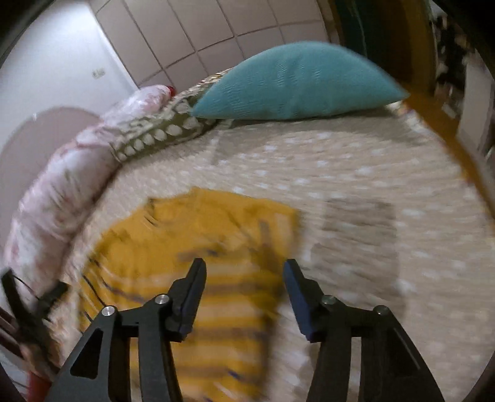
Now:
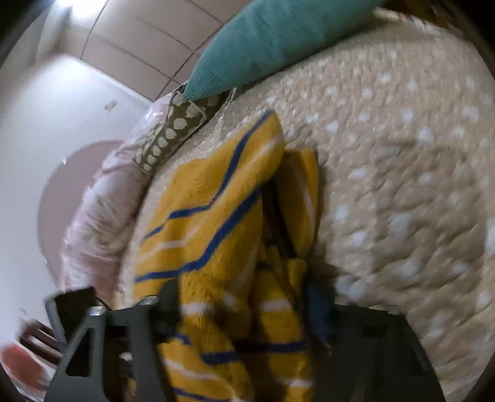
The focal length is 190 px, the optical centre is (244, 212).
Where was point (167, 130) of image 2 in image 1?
[158, 131]
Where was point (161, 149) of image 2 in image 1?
[146, 146]
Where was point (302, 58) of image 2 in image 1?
[305, 120]
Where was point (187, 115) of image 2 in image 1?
[184, 125]
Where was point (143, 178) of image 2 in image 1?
[113, 164]
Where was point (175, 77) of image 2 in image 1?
[167, 70]
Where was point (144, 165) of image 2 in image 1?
[119, 154]
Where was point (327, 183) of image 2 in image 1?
[305, 236]
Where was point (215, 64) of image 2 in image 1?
[234, 95]
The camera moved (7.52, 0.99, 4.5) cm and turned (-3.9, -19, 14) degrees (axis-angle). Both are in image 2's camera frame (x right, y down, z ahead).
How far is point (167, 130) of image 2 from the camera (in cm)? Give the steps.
Match in image 1: (158, 131)
Lens distortion: too large to triangulate
Estimated depth ≈ 43.2 cm
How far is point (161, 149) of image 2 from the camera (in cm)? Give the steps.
Match in image 1: (146, 146)
Lens distortion: too large to triangulate
Estimated depth ≈ 50.0 cm
